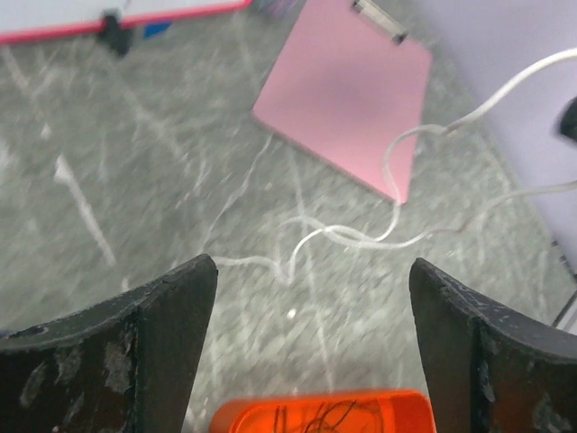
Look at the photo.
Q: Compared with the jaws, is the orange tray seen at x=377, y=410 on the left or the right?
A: Right.
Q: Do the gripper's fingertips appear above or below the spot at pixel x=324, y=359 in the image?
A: Above.
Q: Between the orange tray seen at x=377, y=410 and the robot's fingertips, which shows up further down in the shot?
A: The orange tray seen at x=377, y=410.
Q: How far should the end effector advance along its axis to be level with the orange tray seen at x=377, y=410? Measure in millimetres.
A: About 12 millimetres.
